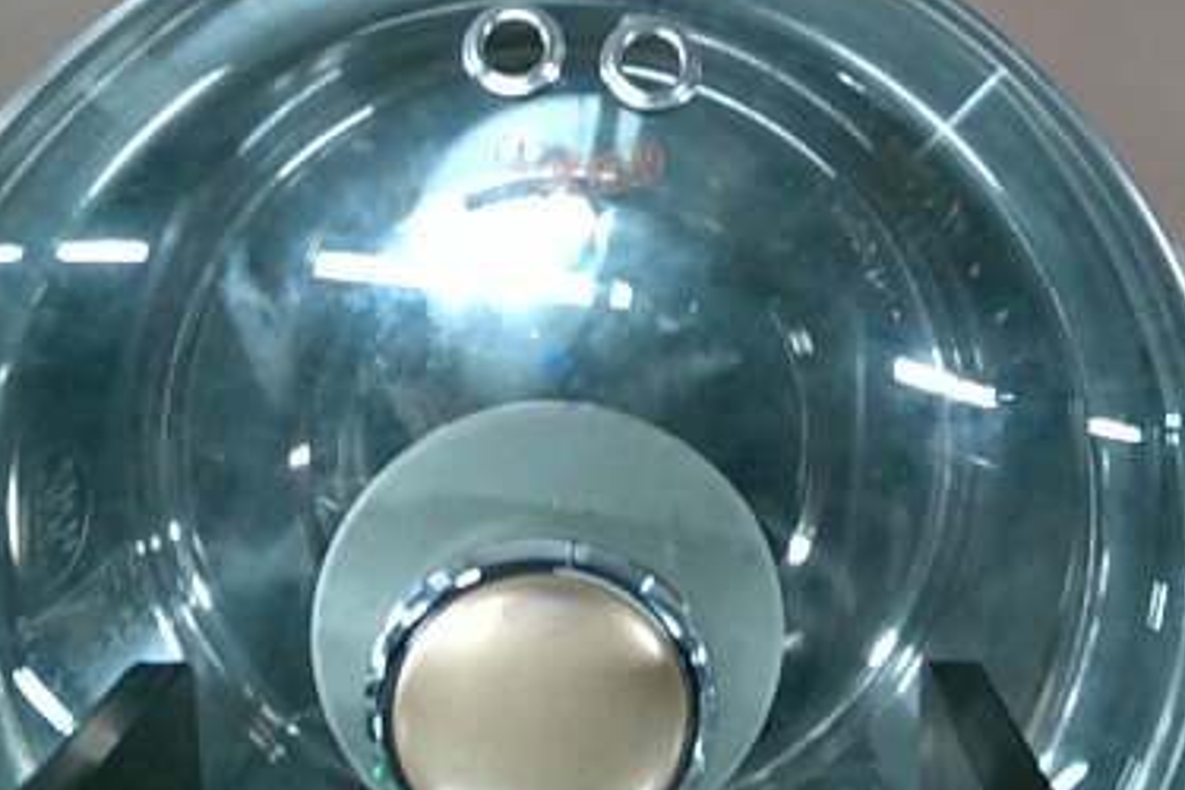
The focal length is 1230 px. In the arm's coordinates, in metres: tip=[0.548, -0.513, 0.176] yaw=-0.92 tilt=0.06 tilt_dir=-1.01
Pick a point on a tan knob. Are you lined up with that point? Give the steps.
Tan knob: pixel (538, 722)
Going straight down, the gripper lands at: (562, 688)
Offset right in the picture ≈ -0.003 m
Offset up in the picture ≈ 0.002 m
Picture right, in the arm's axes = (cos(yaw), sin(yaw)) = (cos(-0.92), sin(-0.92)) = (0.606, -0.796)
Picture up, in the arm's axes = (-sin(yaw), cos(yaw)) = (0.796, 0.606)
Move = offset right × picture right + offset up × picture up = -0.003 × (0.606, -0.796) + 0.002 × (0.796, 0.606) = (0.000, 0.004) m
New position = tip + move = (0.548, -0.513) + (0.000, 0.004) = (0.548, -0.509) m
Length of the move = √(0.000² + 0.004²) = 0.004 m
Lined up (within 0.02 m)? 0.004 < 0.02, so yes
